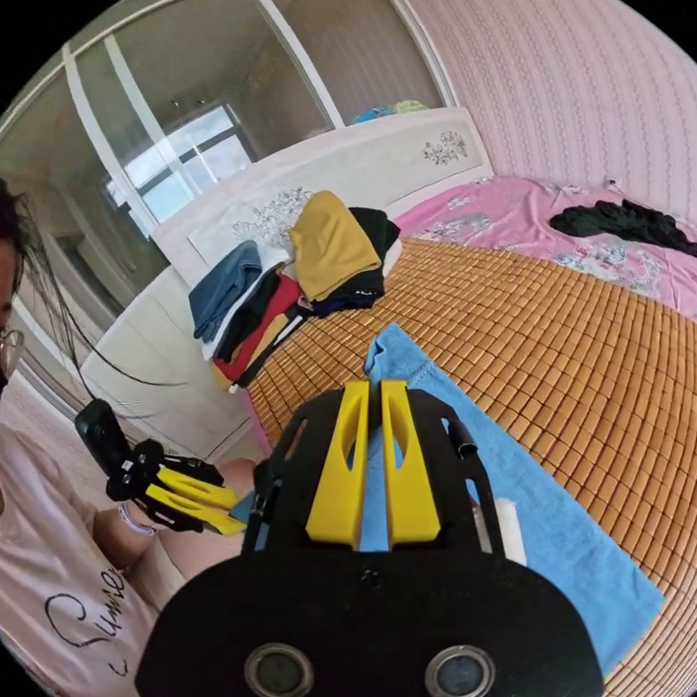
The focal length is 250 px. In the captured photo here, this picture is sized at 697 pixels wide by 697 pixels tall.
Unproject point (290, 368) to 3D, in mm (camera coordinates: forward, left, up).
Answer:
(735, 172, -57)

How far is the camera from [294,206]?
40.55 inches

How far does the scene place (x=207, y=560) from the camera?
0.272 meters

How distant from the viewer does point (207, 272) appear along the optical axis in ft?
3.151

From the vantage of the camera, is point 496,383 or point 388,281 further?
point 388,281

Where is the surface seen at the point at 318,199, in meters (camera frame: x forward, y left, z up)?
(0.743, 0.103, 0.478)

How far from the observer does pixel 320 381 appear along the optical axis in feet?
2.072

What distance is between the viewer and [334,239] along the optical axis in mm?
723

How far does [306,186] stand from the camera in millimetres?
1024

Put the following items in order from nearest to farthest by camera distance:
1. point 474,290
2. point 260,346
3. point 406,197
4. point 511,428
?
point 511,428 < point 474,290 < point 260,346 < point 406,197

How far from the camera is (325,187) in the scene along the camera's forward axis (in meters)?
1.065

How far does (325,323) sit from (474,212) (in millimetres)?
934

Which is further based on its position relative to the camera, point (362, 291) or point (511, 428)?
point (362, 291)

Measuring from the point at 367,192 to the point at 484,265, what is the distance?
80.1 cm

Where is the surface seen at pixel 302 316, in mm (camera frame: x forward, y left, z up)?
(869, 161, 111)

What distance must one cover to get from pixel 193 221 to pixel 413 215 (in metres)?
1.073

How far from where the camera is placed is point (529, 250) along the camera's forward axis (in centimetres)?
65.9

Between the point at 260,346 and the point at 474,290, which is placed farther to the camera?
the point at 260,346

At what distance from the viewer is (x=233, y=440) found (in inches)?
61.30

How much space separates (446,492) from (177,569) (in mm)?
474

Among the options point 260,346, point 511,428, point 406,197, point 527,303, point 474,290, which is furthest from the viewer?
point 406,197

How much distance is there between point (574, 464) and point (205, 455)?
1901 mm

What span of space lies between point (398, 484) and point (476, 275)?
748mm
